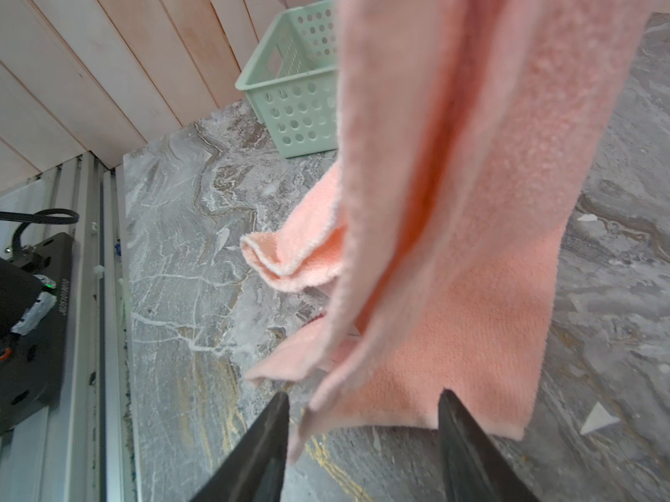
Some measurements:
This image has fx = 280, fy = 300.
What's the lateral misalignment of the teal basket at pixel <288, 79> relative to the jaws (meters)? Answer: 0.065 left
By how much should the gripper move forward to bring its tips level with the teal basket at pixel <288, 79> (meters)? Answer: 0.236
